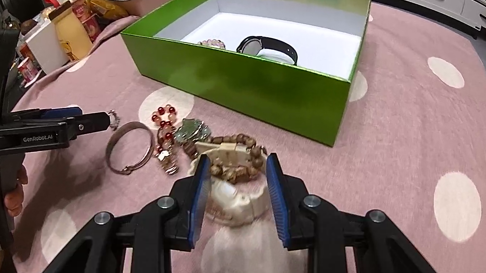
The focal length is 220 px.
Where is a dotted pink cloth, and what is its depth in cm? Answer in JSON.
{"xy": [421, 150], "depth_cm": 15.3}
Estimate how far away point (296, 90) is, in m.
0.155
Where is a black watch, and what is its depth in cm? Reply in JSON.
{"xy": [253, 44], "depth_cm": 26.1}
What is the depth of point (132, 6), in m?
0.459
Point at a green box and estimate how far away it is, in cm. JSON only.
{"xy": [295, 99], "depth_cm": 16.2}
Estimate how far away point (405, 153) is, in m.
0.156
